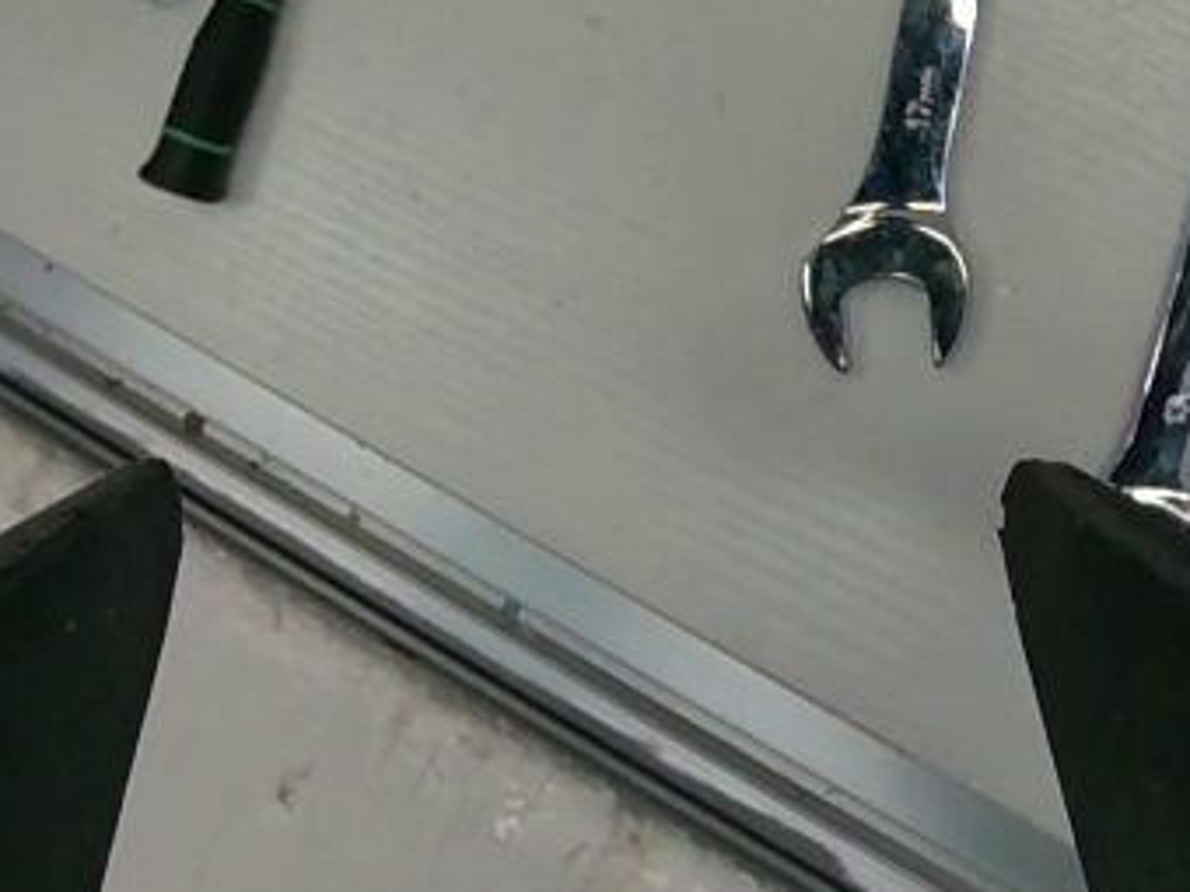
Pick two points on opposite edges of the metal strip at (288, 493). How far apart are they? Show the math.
Real size ≈ 3.6 cm
Edge pixels: (255, 551), (327, 427)
Size in pixels = √((327 − 255)² + (551 − 427)²) = 143 px
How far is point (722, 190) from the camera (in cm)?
29.2
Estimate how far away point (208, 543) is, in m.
0.328
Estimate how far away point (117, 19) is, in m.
0.332
